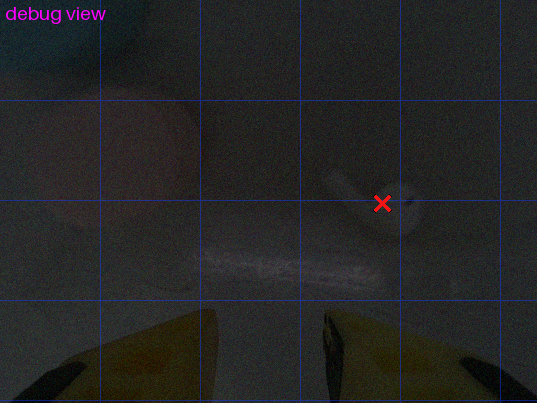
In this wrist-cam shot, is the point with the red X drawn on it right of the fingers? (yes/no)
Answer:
yes
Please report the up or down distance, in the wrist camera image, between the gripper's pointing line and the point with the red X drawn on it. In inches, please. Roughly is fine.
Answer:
up by 1 inch
